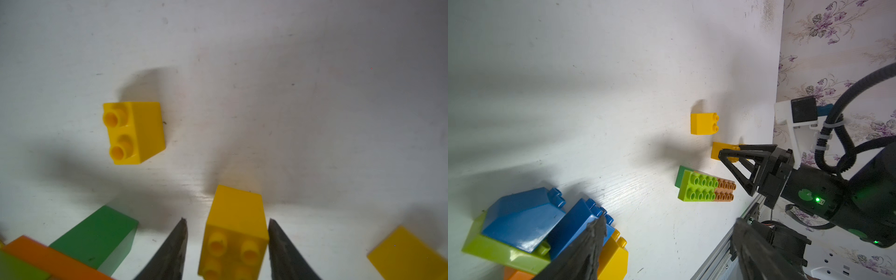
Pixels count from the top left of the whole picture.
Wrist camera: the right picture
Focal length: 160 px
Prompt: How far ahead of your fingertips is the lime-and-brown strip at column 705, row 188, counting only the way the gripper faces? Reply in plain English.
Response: Around 0.088m to go.

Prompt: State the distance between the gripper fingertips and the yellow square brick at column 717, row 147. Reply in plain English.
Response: Around 0.230m to the yellow square brick at column 717, row 147.

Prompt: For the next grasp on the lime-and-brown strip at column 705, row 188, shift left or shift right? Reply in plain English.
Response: right

